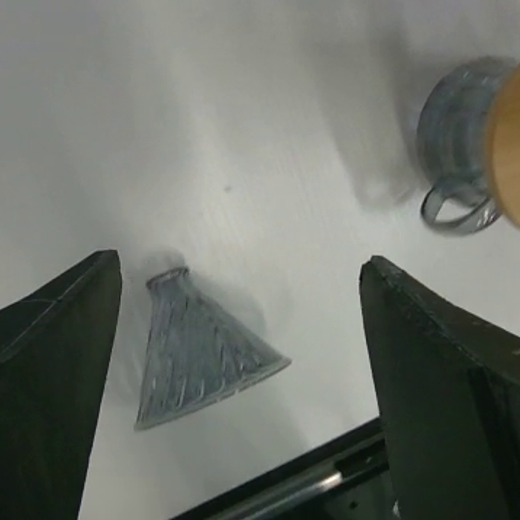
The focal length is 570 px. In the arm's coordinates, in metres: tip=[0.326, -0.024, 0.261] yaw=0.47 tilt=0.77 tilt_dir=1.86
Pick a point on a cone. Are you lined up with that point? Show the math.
Cone: at (205, 356)
Going straight down, the gripper lands at: (180, 185)
Gap right in the picture: about 0.011 m
Gap up in the picture: about -0.102 m
Picture right, in the arm's axes = (cos(yaw), sin(yaw)) = (cos(0.47), sin(0.47)) = (0.892, 0.453)
Picture up, in the arm's axes = (-sin(yaw), cos(yaw)) = (-0.453, 0.892)
Move = gap right * picture right + gap up * picture up = 0.011 * (0.892, 0.453) + (-0.102) * (-0.453, 0.892) = (0.056, -0.086) m
New position = tip + move = (0.326, -0.024) + (0.056, -0.086) = (0.382, -0.110) m
Length of the move = sqrt(0.056^2 + (-0.086)^2) = 0.103 m
Lined up (within 0.02 m)? 0.103 >= 0.02, so no
